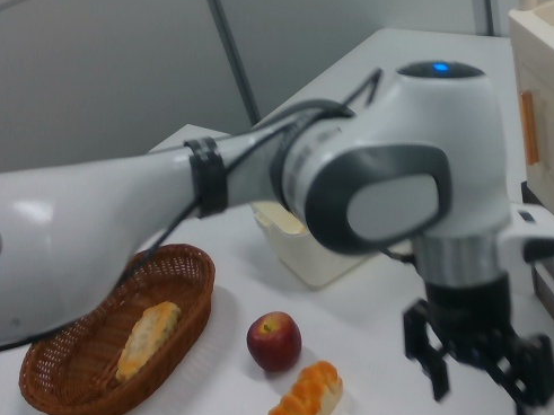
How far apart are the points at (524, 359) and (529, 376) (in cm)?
1.7
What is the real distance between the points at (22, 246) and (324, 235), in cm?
19.6
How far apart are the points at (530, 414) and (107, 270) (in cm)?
38.6
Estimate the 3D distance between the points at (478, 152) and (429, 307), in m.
0.161
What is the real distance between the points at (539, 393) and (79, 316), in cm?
37.5
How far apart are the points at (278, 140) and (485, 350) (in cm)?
26.0
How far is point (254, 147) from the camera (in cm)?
57.7
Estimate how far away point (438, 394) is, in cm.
67.4
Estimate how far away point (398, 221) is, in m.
0.495
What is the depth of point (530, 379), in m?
0.583
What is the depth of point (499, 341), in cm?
59.2
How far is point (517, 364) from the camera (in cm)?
61.3
